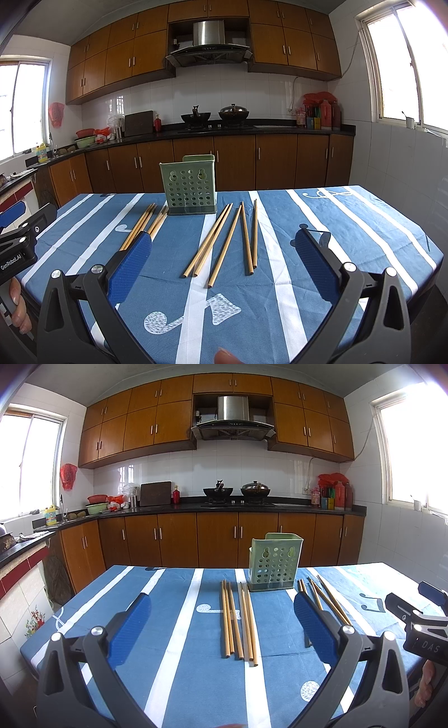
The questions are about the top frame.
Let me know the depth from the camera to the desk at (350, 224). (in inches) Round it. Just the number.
14
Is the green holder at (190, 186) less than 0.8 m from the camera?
Yes.
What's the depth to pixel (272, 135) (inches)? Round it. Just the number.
60
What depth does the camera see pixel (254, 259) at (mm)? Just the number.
283
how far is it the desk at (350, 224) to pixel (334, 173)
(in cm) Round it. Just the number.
159
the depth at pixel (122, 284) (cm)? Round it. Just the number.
6
